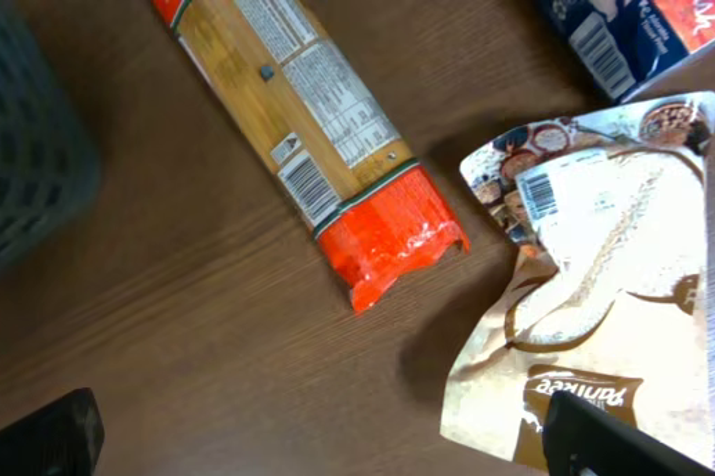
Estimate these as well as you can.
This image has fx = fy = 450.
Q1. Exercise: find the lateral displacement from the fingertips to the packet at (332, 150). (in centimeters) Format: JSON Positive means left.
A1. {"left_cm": -0.4}

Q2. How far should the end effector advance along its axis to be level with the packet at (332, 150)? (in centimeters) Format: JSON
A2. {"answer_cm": 21.3}

